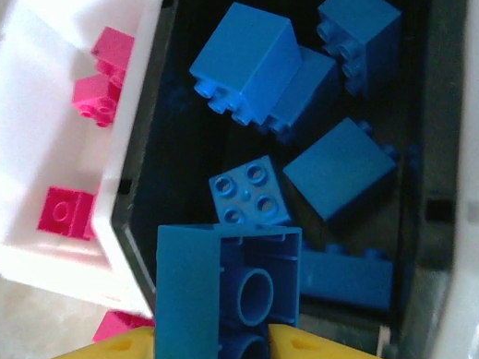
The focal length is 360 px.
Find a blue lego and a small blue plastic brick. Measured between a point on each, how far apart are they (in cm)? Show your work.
Blue lego: at (344, 167), depth: about 15.9 cm
Small blue plastic brick: at (248, 61), depth: about 15.6 cm
Gap across the image: about 6.2 cm
Depth gap = 15.9 - 15.6 = 0.3 cm
Distance = sqrt(gap across the image^2 + depth gap^2) = sqrt(6.2^2 + 0.3^2) = 6.2 cm
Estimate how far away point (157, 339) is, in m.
0.080
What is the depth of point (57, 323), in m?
0.251
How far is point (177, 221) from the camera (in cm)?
17.6
